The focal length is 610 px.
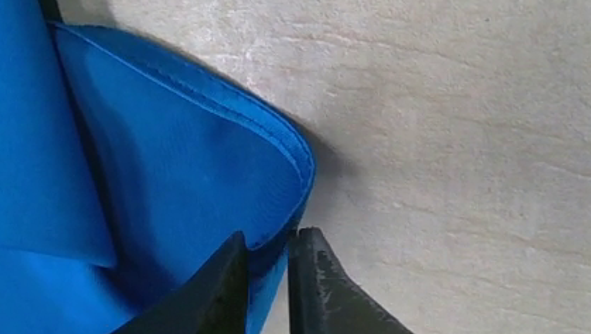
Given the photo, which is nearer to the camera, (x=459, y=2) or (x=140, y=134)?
(x=459, y=2)

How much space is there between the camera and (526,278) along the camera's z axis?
0.557 feet

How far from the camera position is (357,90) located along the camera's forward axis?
6.13 inches

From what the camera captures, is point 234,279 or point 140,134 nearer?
point 234,279

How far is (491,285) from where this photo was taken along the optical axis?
0.570 feet

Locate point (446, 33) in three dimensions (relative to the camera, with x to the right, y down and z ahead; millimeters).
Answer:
(36, -32, 143)

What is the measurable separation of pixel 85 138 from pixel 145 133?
19 mm

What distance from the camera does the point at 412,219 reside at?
0.170 meters

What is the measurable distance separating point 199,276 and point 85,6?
89 mm

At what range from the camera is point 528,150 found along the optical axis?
0.499ft

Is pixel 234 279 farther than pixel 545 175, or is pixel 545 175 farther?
pixel 545 175

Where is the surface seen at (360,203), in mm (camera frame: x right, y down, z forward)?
(18, 10, 171)

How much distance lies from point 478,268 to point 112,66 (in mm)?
117

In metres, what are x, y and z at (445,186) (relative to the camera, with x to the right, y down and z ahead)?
(0.040, 0.005, 0.162)

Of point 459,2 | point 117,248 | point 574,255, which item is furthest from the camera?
point 117,248

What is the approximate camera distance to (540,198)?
0.517 ft

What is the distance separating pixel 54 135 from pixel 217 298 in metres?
0.088

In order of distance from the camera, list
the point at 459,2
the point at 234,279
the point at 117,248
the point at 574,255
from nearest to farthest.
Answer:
the point at 234,279
the point at 459,2
the point at 574,255
the point at 117,248

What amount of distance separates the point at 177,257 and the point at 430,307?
8.0 cm

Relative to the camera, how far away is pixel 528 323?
177mm

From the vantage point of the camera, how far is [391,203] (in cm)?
16.9

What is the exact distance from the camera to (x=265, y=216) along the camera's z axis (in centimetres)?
17.6
